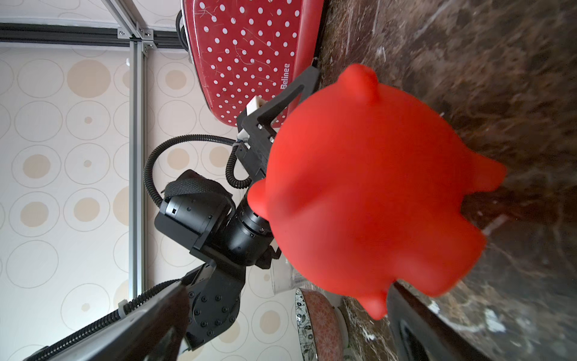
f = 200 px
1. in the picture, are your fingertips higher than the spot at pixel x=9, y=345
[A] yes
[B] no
[A]
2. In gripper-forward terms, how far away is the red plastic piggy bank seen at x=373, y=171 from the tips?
0.5 inches.
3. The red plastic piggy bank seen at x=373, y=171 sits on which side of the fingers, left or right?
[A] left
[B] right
[B]
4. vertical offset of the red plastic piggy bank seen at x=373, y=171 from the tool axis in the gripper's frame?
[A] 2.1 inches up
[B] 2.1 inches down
[A]
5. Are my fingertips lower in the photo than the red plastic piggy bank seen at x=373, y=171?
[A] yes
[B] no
[A]
